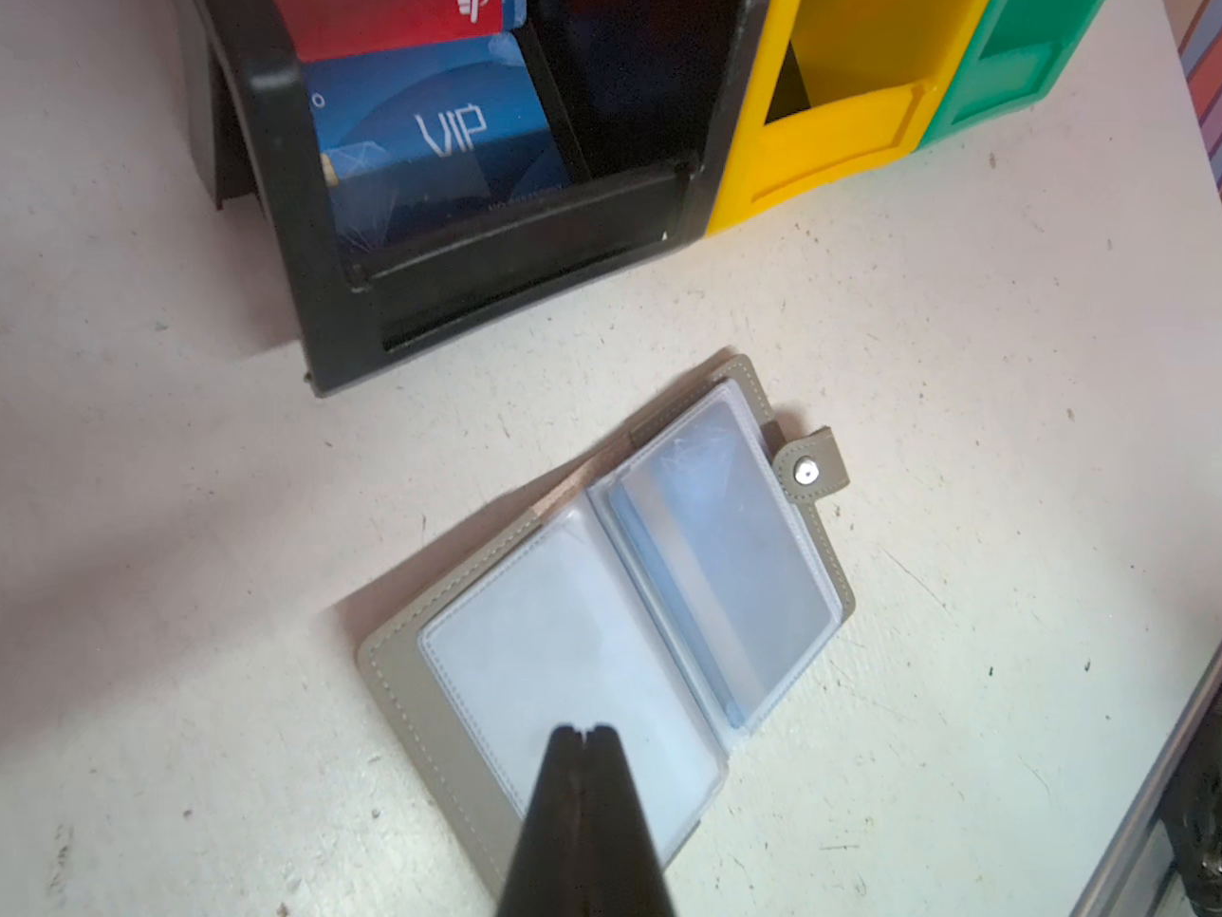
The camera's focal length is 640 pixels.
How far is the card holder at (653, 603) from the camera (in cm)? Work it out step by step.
Actual size ≈ 16.4 cm
Edge pixels: (444, 810), (844, 481)
Apparent size = sqrt((844 - 444)^2 + (810 - 481)^2) = 518 px
Depth = focal length * actual size / apparent size = 640 * 16.4 / 518 = 20.3 cm
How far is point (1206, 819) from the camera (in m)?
0.348
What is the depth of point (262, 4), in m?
0.094
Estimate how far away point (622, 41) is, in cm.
18.0
